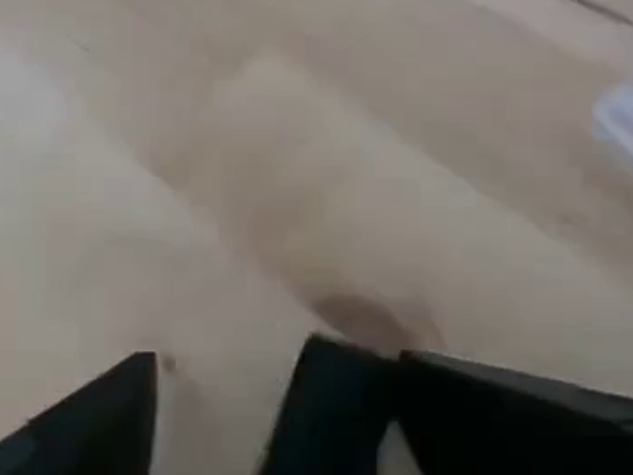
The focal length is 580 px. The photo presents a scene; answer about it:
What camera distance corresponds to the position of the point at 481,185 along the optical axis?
132 millimetres

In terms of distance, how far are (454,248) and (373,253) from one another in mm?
16

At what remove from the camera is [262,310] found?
121mm

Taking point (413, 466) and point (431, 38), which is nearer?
point (413, 466)

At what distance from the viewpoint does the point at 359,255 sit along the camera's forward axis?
0.126m

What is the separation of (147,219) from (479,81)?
0.083 meters

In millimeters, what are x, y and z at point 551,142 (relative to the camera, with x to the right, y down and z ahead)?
(50, -20, 136)

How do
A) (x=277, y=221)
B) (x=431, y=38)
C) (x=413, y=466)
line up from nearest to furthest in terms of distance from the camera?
1. (x=413, y=466)
2. (x=277, y=221)
3. (x=431, y=38)

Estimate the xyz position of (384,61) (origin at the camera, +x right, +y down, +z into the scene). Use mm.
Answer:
(16, -42, 148)

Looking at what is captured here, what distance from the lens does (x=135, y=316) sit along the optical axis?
0.121 meters

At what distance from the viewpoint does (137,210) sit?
133 millimetres

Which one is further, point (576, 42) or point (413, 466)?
point (576, 42)

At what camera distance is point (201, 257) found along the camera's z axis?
127 mm

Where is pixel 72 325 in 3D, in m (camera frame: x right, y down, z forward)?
(-0.054, 0.019, 0.121)

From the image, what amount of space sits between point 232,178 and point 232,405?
53mm

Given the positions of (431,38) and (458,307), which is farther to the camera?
(431,38)

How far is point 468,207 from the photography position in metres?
0.130

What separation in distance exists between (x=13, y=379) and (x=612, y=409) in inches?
4.30

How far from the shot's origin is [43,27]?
6.33 inches

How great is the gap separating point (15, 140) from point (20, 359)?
60 millimetres

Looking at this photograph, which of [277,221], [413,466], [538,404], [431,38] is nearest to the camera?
[538,404]

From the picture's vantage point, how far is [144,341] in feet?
0.390

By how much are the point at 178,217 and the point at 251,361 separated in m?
0.038
